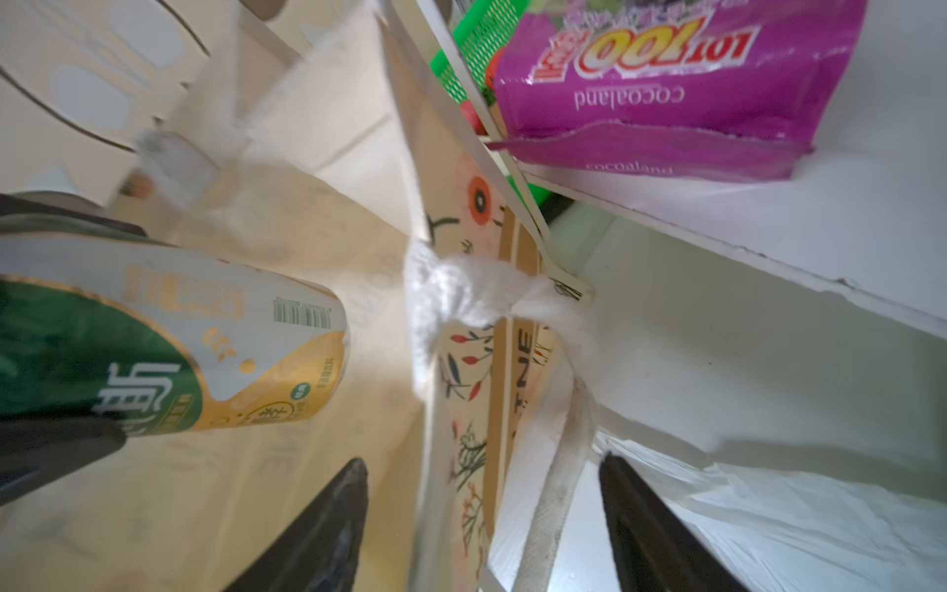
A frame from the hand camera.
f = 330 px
Does the green-gold drink can at (169,353) lie closer than 7cm to the tips of the claw? Reply YES or NO.
Answer:
NO
